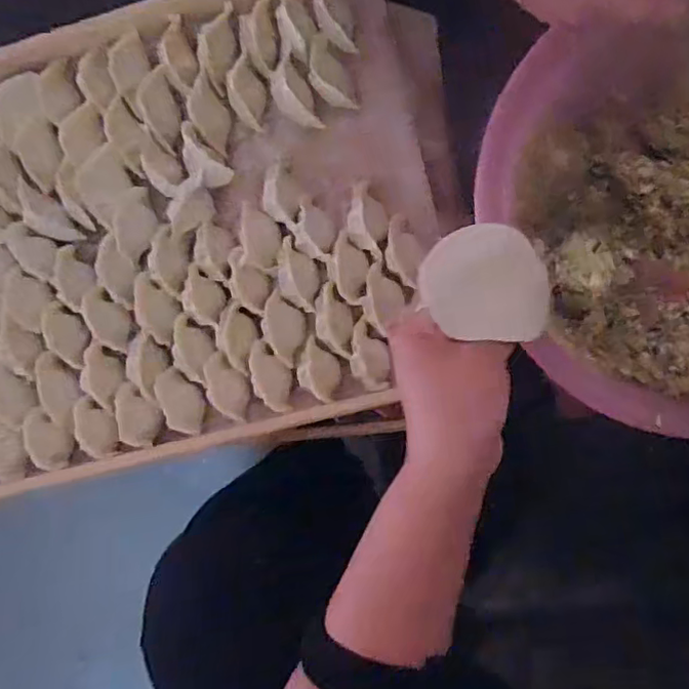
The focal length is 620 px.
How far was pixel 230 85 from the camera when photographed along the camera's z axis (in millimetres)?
476

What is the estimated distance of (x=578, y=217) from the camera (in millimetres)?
458

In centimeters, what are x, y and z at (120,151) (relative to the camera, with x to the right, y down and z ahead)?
(-15.9, -14.3, 49.2)

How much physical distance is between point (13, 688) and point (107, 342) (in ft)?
4.00

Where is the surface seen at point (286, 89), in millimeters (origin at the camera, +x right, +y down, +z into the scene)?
(-37, -183, 458)

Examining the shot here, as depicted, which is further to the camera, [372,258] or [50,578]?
[50,578]

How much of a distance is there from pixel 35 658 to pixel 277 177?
137.1 cm

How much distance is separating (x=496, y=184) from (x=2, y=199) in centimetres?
37.4

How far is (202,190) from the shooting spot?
0.48 meters

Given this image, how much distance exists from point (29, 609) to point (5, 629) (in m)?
0.06

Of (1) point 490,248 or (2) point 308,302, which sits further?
(2) point 308,302

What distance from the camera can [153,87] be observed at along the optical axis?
492mm

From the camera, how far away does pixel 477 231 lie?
1.109 feet

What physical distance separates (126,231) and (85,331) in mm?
81

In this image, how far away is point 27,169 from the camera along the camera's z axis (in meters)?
0.51

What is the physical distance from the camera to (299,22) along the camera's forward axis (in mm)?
463

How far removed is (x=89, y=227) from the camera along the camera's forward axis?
50.7 cm

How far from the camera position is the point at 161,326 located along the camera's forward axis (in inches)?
19.18

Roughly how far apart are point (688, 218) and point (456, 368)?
0.765ft

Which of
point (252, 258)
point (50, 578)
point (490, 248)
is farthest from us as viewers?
point (50, 578)

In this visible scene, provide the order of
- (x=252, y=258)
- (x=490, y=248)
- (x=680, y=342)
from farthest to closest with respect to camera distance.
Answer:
(x=252, y=258)
(x=680, y=342)
(x=490, y=248)

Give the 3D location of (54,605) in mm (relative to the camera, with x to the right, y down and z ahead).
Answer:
(-610, 567, 1472)

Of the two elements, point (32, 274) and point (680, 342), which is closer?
point (680, 342)
